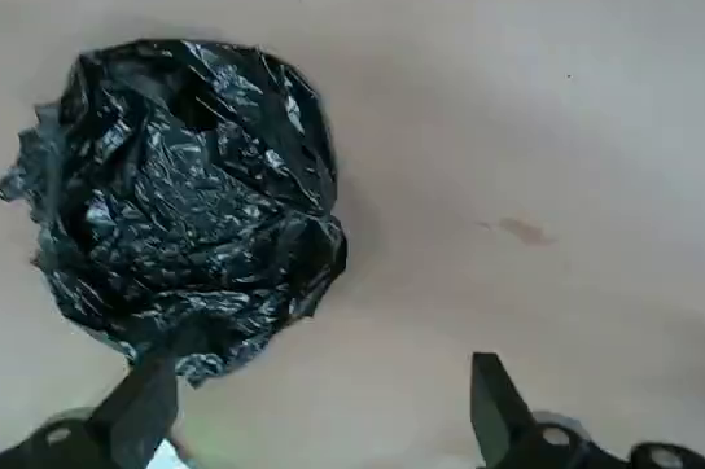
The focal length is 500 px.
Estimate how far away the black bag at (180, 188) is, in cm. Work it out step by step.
Actual size ≈ 35.2 cm
Edge pixels: (106, 49), (265, 345)
Size in pixels = √((265 − 106)² + (345 − 49)²) = 336 px
Distance from the camera = focal length × actual size / size in pixels = 500 × 35.2 / 336 = 52.4 cm
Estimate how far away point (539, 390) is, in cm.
74.1
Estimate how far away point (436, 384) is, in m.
0.712
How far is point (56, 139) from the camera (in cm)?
47.3
